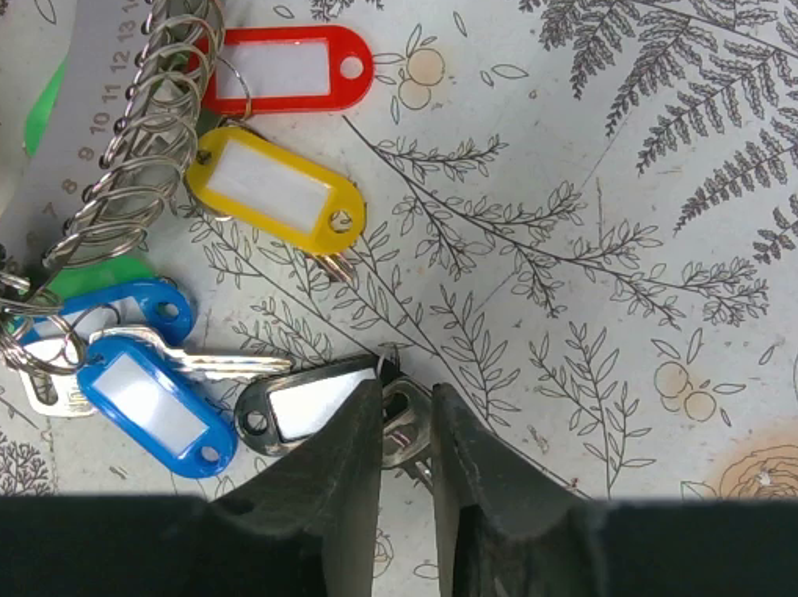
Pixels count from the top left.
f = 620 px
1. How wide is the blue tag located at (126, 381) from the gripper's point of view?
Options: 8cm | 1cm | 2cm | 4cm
2cm
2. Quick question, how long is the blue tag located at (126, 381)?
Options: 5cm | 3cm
5cm
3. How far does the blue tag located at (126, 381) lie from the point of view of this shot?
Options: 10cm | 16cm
16cm
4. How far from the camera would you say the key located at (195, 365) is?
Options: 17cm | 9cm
17cm
